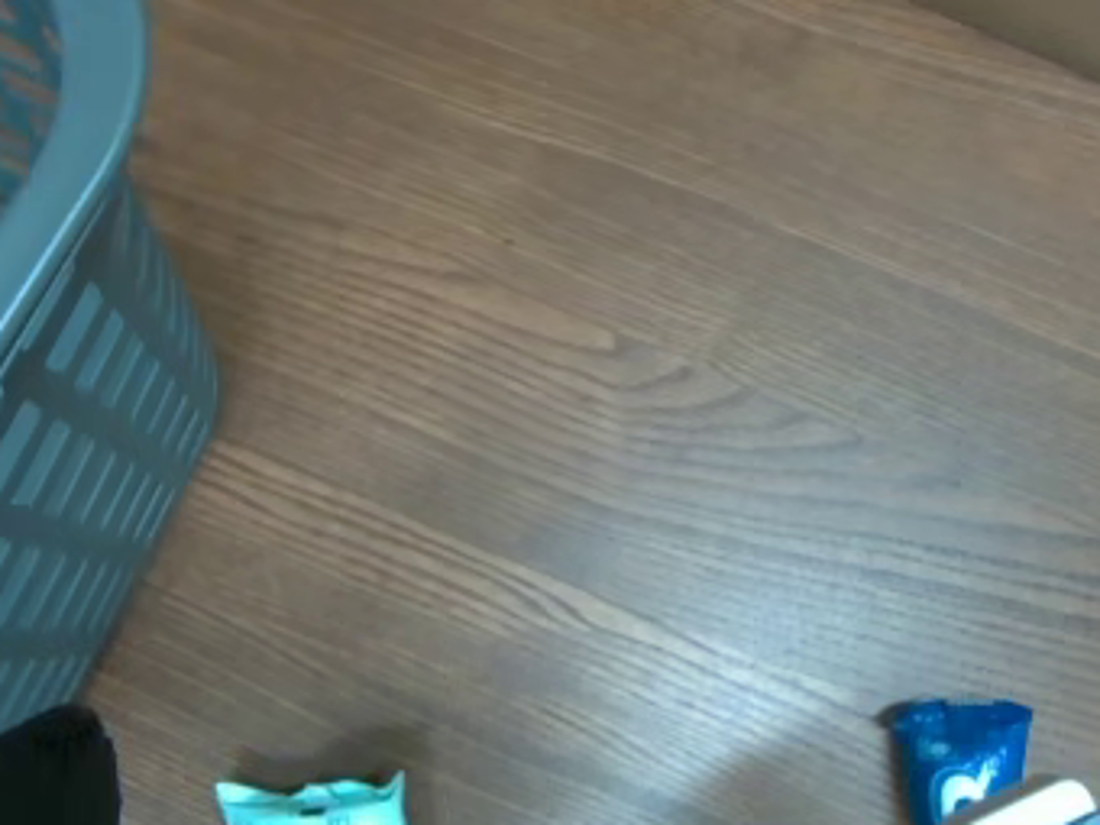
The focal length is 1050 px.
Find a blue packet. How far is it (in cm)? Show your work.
Pixel: (956, 736)
Edge pixels: (903, 793), (1023, 768)
Apparent size = √((1023 − 903)² + (793 − 768)²) = 123 px
Real size ≈ 5.5 cm
Depth = focal length × real size / apparent size = 1050 × 5.5 / 123 = 47.0 cm
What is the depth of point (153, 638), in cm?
45.4
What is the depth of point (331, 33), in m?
0.546
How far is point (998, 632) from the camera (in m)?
0.504
